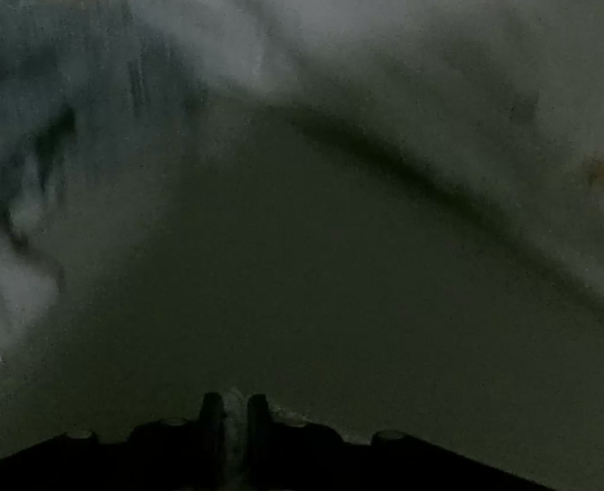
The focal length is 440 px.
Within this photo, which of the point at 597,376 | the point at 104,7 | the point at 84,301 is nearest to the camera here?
the point at 84,301

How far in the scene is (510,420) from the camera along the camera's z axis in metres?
0.28

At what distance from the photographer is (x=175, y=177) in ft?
1.17

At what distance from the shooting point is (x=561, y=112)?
37.0cm

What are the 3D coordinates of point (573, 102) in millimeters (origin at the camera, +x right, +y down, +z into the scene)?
(273, -147, 360)

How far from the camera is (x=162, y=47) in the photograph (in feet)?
1.04

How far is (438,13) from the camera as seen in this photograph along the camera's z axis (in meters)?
0.37

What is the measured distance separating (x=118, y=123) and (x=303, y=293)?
194 millimetres

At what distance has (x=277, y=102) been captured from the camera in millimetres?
505

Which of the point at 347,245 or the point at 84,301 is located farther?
the point at 347,245

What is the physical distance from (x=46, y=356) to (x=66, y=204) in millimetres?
134

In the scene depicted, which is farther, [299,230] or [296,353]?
[299,230]

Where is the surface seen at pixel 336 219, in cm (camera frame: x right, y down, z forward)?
(3.0, -2.2, 38.3)

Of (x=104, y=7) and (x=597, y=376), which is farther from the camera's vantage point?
(x=597, y=376)

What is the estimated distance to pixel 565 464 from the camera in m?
0.27

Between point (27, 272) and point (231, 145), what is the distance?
24.5cm

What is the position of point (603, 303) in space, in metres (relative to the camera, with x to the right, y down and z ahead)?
(0.385, 0.059, 0.456)

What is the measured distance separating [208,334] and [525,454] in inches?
9.63

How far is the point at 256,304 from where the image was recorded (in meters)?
0.29

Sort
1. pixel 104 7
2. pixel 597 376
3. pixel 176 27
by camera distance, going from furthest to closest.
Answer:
pixel 176 27
pixel 597 376
pixel 104 7

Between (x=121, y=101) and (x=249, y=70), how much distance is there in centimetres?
22.6

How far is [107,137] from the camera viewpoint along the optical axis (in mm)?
316

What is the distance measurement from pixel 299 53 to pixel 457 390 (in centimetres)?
36.7
